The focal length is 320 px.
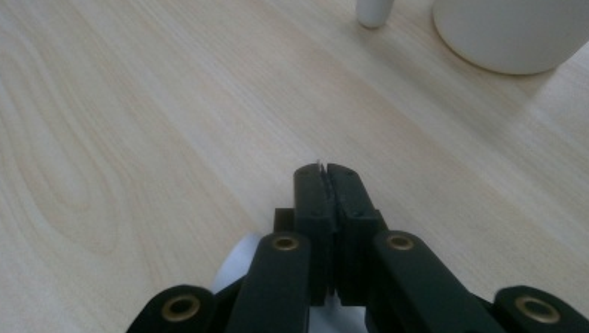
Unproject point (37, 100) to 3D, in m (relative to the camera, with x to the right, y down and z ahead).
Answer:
(-0.119, -0.031, 0.148)

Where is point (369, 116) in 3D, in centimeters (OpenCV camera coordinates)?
(3.3, -2.2, 14.4)

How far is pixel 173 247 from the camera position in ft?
0.390

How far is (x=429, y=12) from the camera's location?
17.2cm

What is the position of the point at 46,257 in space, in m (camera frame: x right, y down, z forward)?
(-0.091, 0.034, 0.117)

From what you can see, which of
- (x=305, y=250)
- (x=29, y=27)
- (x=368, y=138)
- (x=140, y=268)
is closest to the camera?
(x=305, y=250)

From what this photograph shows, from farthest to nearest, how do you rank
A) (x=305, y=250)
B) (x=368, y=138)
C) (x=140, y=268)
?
(x=368, y=138) → (x=140, y=268) → (x=305, y=250)

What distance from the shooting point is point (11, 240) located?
120 millimetres

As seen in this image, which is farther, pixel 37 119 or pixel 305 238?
pixel 37 119

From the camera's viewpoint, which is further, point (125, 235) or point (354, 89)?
point (354, 89)

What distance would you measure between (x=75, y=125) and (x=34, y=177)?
0.027 metres

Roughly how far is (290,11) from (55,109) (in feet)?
0.407

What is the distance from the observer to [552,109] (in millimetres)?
145

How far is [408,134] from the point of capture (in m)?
0.140

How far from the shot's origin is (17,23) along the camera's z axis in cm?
16.9

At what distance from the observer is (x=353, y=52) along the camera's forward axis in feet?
0.525

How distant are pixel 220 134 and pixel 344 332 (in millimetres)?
91

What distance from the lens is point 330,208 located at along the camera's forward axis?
0.083 m

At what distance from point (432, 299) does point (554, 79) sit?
0.154m

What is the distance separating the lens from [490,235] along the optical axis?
121 millimetres

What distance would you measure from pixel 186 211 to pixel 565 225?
14.5 cm

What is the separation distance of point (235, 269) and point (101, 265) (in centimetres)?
5.0
